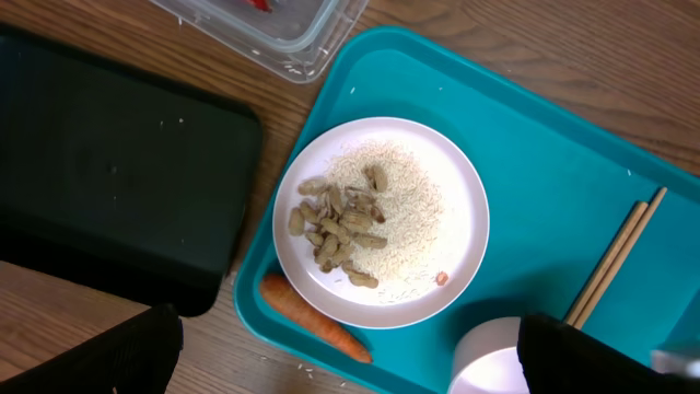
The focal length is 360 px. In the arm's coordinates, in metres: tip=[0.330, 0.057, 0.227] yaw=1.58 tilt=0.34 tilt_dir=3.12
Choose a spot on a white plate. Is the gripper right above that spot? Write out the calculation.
White plate: at (341, 300)
Spot straight below the gripper: (347, 208)
Error right in the picture ≈ -0.004 m
Error up in the picture ≈ -0.088 m
Picture right, in the arm's axes = (cos(yaw), sin(yaw)) = (cos(1.58), sin(1.58)) = (-0.009, 1.000)
Picture up, in the arm's axes = (-sin(yaw), cos(yaw)) = (-1.000, -0.009)
Move = error right · picture right + error up · picture up = -0.004 · (-0.009, 1.000) + (-0.088) · (-1.000, -0.009) = (0.088, -0.003) m
New position = tip + move = (0.330, 0.057) + (0.088, -0.003) = (0.418, 0.054) m
Distance to move = √(0.088² + (-0.003)²) = 0.088 m
Lined up (within 0.02 m)? 0.088 ≥ 0.02, so no
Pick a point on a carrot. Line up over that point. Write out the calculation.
Carrot: at (278, 293)
Spot straight below the gripper: (347, 208)
Error right in the picture ≈ -0.060 m
Error up in the picture ≈ -0.075 m
Picture right, in the arm's axes = (cos(yaw), sin(yaw)) = (cos(1.58), sin(1.58)) = (-0.009, 1.000)
Picture up, in the arm's axes = (-sin(yaw), cos(yaw)) = (-1.000, -0.009)
Move = error right · picture right + error up · picture up = -0.060 · (-0.009, 1.000) + (-0.075) · (-1.000, -0.009) = (0.076, -0.059) m
New position = tip + move = (0.330, 0.057) + (0.076, -0.059) = (0.406, -0.002) m
Distance to move = √(0.076² + (-0.059)²) = 0.096 m
Lined up before the move (within 0.02 m)? 0.096 ≥ 0.02, so no
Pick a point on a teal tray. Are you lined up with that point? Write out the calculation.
Teal tray: at (567, 176)
Spot straight below the gripper: (347, 208)
Error right in the picture ≈ 0.198 m
Error up in the picture ≈ 0.028 m
Picture right, in the arm's axes = (cos(yaw), sin(yaw)) = (cos(1.58), sin(1.58)) = (-0.009, 1.000)
Picture up, in the arm's axes = (-sin(yaw), cos(yaw)) = (-1.000, -0.009)
Move = error right · picture right + error up · picture up = 0.198 · (-0.009, 1.000) + 0.028 · (-1.000, -0.009) = (-0.030, 0.198) m
New position = tip + move = (0.330, 0.057) + (-0.030, 0.198) = (0.300, 0.255) m
Distance to move = √((-0.030)² + 0.198²) = 0.200 m
Lined up (within 0.02 m)? 0.200 ≥ 0.02, so no
